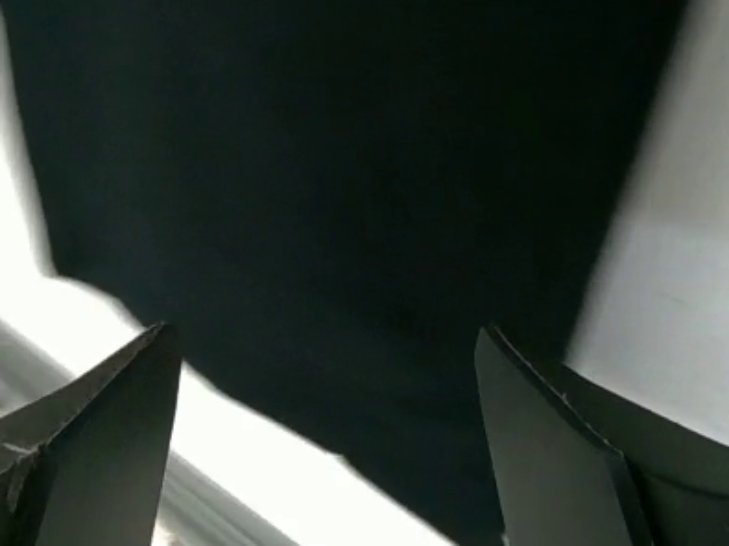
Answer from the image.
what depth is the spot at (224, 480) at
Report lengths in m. 0.376 m.
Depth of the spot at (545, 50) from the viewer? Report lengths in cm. 16.1 cm.
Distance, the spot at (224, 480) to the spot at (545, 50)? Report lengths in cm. 28.7 cm.
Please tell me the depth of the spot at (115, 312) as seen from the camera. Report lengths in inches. 14.7 in.
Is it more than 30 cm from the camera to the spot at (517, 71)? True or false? False.
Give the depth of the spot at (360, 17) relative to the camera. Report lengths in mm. 187 mm.
